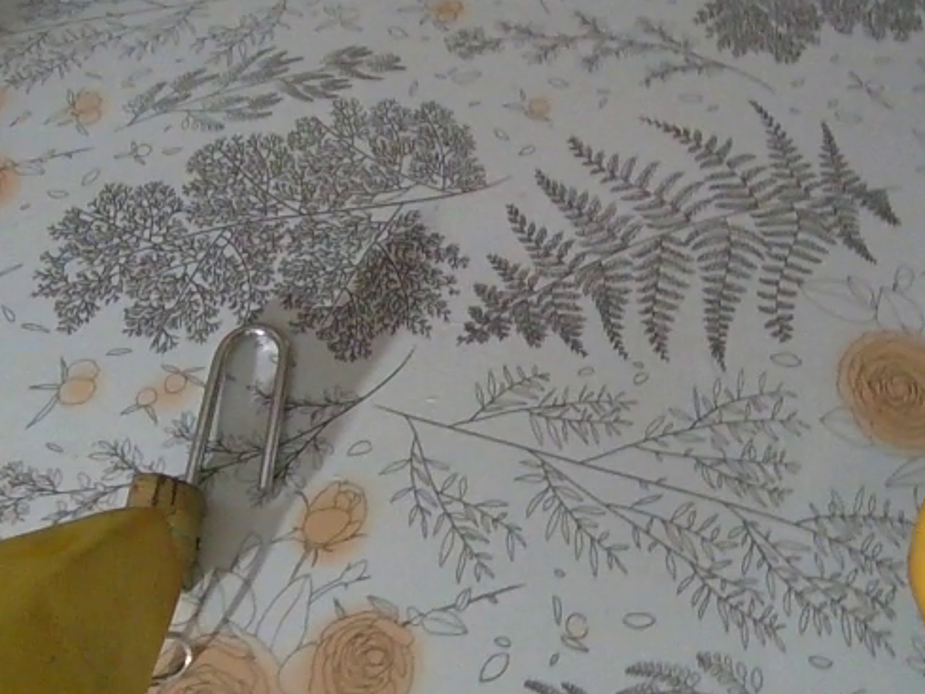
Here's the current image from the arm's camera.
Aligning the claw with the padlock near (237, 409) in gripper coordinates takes 9.1 cm left and 6.5 cm down.
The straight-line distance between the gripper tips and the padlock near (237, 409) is 16.1 cm.
